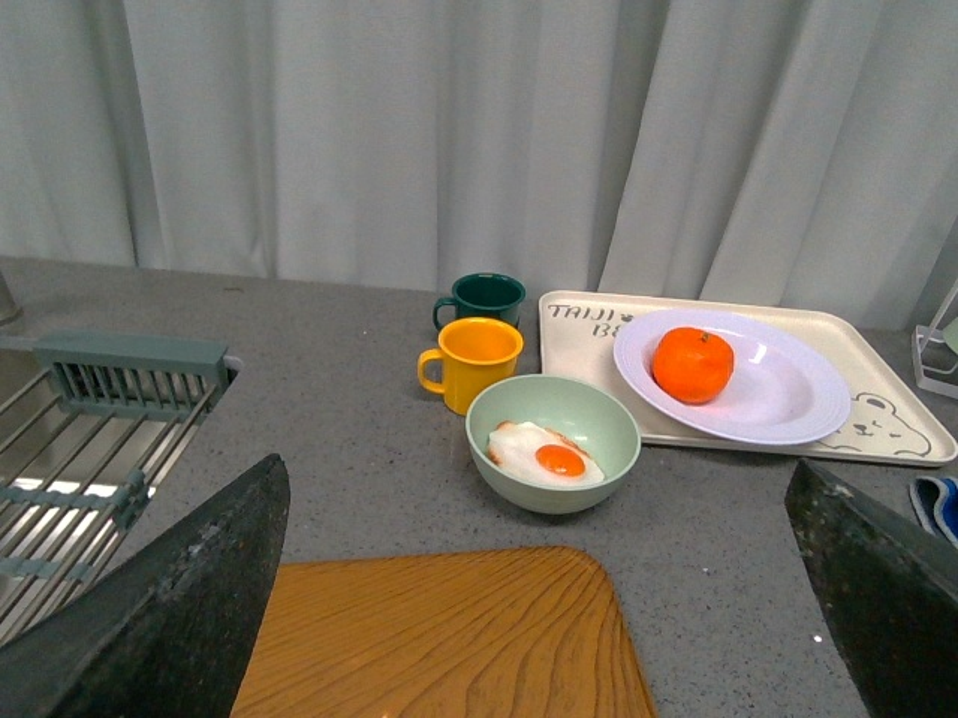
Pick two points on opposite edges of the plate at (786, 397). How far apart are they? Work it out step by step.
True size ≈ 22.7 cm
Edge pixels: (615, 337), (848, 415)
Size in the image = √((848 − 615)² + (415 − 337)²) = 246 px
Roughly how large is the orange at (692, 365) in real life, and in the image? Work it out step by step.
True size ≈ 7.2 cm
Edge pixels: (657, 347), (726, 382)
Size in the image = √((726 − 657)² + (382 − 347)²) = 77 px
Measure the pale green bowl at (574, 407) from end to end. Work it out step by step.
True size ≈ 13.0 cm
Edge pixels: (470, 444), (639, 444)
Size in the image = 639 − 470 = 169 px
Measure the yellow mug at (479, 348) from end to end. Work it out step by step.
True size ≈ 9.1 cm
Edge pixels: (440, 394), (503, 322)
Size in the image = √((503 − 440)² + (394 − 322)²) = 96 px
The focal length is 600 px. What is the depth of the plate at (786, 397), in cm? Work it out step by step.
Distance = focal length × true size ÷ size in the image = 600 × 22.7 ÷ 246 = 55.4 cm
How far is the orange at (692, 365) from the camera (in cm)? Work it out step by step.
Distance = focal length × true size ÷ size in the image = 600 × 7.2 ÷ 77 = 56.1 cm
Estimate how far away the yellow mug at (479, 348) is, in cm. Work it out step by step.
Distance = focal length × true size ÷ size in the image = 600 × 9.1 ÷ 96 = 56.9 cm
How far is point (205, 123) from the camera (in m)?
0.668
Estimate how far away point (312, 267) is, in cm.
76.9
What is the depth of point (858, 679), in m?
0.084
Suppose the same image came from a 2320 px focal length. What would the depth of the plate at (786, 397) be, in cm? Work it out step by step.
Distance = focal length × true size ÷ size in the image = 2320 × 22.7 ÷ 246 = 214.1 cm
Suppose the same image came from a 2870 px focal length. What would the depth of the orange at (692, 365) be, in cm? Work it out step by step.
Distance = focal length × true size ÷ size in the image = 2870 × 7.2 ÷ 77 = 268.4 cm
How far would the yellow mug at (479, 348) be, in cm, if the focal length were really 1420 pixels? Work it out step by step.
Distance = focal length × true size ÷ size in the image = 1420 × 9.1 ÷ 96 = 134.6 cm
